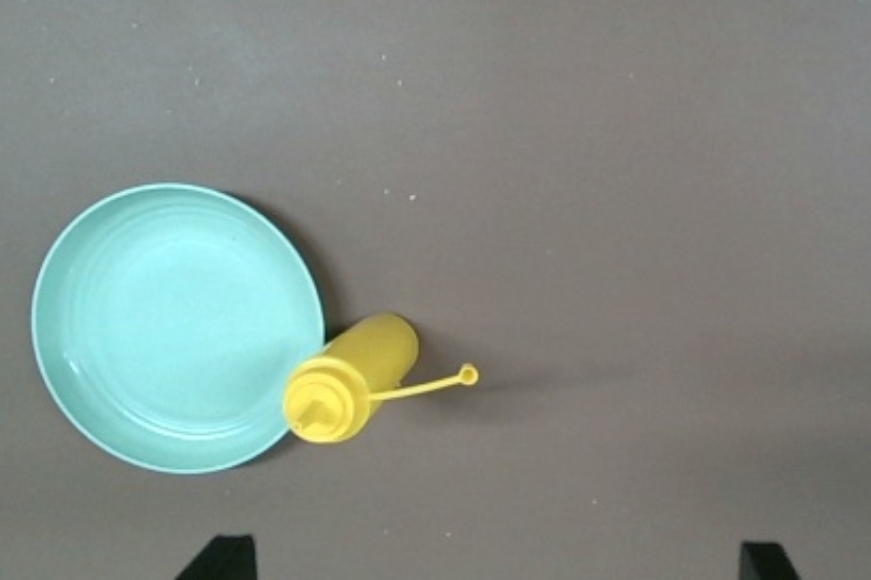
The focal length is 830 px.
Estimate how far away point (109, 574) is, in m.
0.60
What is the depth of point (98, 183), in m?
0.56
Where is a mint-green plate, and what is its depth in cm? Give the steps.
Pixel: (175, 311)
Endpoints: (119, 457), (227, 196)
Size in the image = √((227 − 119)² + (457 − 196)²) = 282 px
Physical size ≈ 19.7 cm
Depth = focal length × physical size / size in the image = 830 × 19.7 / 282 = 58.0 cm
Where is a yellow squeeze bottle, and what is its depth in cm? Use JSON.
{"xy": [338, 385], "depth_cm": 42.2}
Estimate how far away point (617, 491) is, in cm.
58.0
